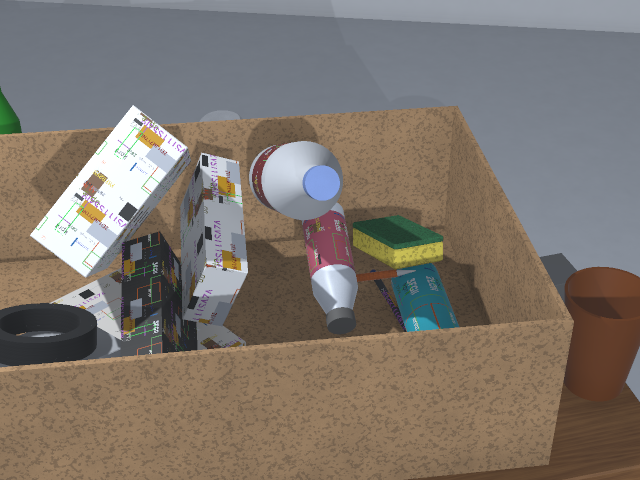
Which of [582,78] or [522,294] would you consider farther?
[582,78]

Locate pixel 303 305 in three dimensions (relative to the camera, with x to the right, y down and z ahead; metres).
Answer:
(-0.018, 0.073, 1.141)

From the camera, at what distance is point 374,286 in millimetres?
1170

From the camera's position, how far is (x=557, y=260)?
3.693ft

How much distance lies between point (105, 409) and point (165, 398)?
0.050m

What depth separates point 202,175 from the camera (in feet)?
3.457

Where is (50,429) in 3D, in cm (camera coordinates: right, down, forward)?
(-22.2, 15.6, 84.1)

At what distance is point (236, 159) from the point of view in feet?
3.850

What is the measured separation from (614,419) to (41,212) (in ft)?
2.194

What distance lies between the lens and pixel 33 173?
1.149m

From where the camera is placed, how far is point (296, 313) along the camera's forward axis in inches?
44.45

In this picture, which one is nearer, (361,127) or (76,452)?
(76,452)

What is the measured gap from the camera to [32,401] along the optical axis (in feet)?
2.696

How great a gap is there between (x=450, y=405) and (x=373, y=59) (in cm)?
287.0

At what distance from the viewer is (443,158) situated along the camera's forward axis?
1210 millimetres

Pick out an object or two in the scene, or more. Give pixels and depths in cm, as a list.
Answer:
- sponge [398,241]: 108.5 cm
- bottle [297,179]: 91.5 cm

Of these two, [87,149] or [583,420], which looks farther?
[87,149]

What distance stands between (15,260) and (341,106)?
7.293ft
